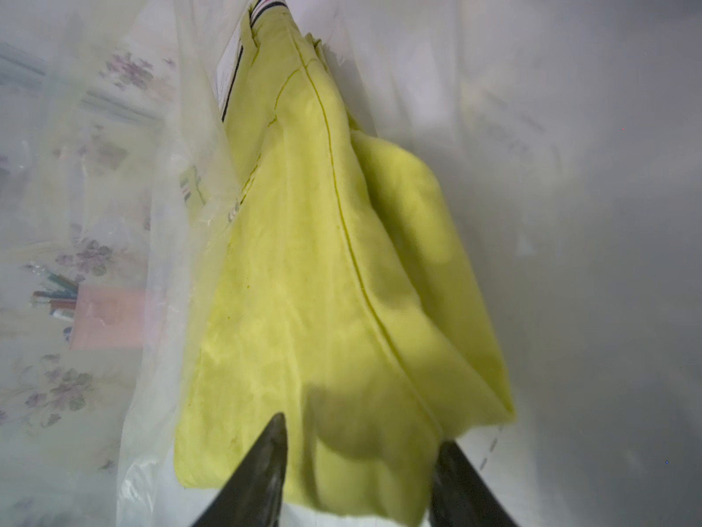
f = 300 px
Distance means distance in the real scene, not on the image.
est. distance point (x=512, y=91) to point (x=598, y=165) = 46 millimeters
point (x=494, y=314) to point (x=304, y=131) dist = 138 millimeters
point (x=494, y=314) z distance from camera = 118 millimeters
sensor-to-point (x=512, y=91) distance = 124 millimeters
closer to camera (point (x=304, y=131) vs point (x=95, y=415)) = point (x=304, y=131)
camera depth of point (x=695, y=44) = 87 millimeters
